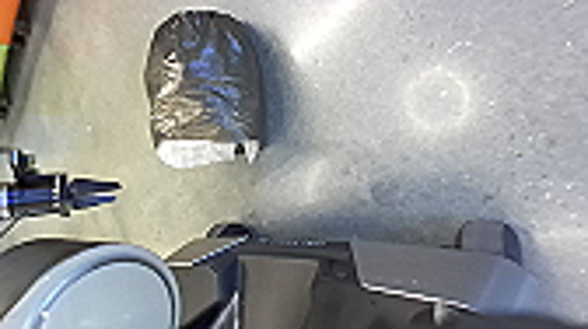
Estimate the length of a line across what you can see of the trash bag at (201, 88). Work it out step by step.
Physical size ≈ 23.3 cm
Opposite edges: (149, 92), (257, 84)
Size in pixels = √((257 − 149)² + (92 − 84)²) = 108 px
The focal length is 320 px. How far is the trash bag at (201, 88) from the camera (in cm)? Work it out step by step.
Distance from the camera = focal length × physical size / size in pixels = 320 × 23.3 / 108 = 69.0 cm
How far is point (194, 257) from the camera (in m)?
0.619
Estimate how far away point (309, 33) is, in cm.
68.4
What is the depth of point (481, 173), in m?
0.527
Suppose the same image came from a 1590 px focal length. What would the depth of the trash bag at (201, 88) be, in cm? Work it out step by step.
Distance from the camera = focal length × physical size / size in pixels = 1590 × 23.3 / 108 = 343.0 cm
